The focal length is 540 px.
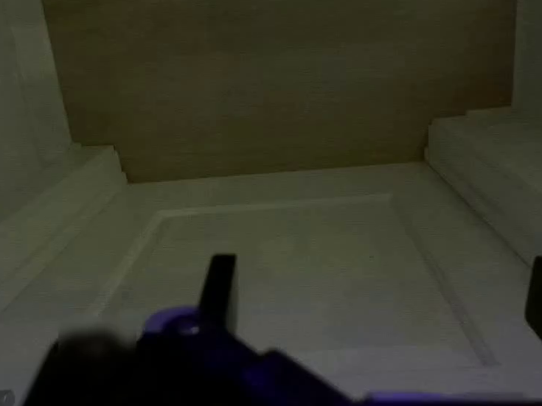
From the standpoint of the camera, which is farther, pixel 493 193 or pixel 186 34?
pixel 186 34

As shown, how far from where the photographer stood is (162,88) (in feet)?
4.423

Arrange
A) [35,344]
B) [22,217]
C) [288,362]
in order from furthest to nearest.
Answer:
[22,217] > [35,344] > [288,362]

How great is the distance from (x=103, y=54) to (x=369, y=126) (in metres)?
0.674

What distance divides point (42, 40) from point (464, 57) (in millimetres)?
1014

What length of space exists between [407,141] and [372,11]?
0.325 metres

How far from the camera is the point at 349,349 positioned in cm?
64.0

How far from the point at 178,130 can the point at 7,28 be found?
433 millimetres

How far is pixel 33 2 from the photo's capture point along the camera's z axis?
1.299m

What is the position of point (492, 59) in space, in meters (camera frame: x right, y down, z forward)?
(0.532, -0.346, 1.302)

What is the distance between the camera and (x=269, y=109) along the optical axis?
4.441ft

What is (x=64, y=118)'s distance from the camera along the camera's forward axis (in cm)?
138.0

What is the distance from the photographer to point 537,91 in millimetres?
1179

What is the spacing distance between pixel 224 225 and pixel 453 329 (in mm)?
535

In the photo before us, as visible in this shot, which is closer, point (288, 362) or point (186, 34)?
point (288, 362)

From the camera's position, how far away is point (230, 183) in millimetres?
1348

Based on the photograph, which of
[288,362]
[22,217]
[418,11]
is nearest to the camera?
[288,362]

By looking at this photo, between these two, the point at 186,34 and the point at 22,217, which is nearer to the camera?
the point at 22,217

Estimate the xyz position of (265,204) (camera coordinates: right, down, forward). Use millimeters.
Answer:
(-13, 4, 1178)

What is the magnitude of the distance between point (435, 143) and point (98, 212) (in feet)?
2.608

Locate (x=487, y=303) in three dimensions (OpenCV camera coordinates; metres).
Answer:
(0.286, 0.134, 0.709)

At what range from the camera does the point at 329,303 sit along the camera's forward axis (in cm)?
74.9

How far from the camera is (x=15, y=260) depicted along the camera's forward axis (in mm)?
838
